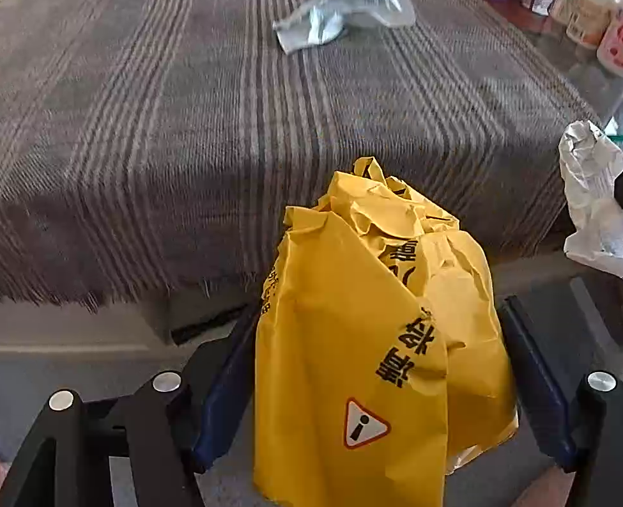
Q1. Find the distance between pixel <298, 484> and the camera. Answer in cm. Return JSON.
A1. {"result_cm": 7.8}

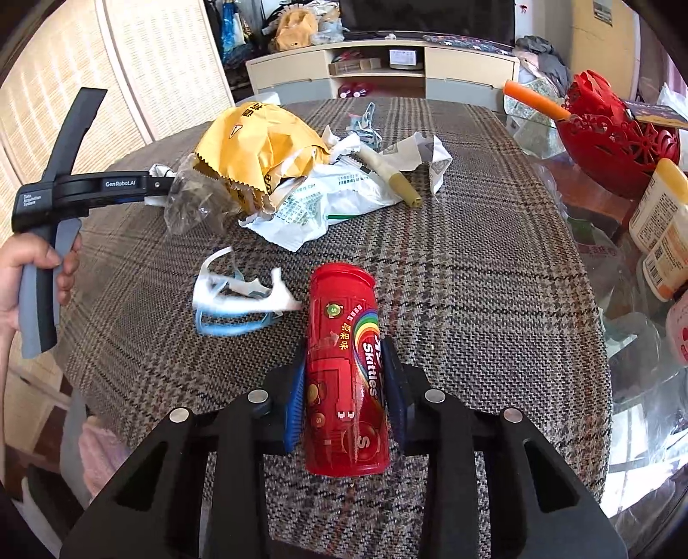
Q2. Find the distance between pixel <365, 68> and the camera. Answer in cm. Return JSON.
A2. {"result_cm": 109.2}

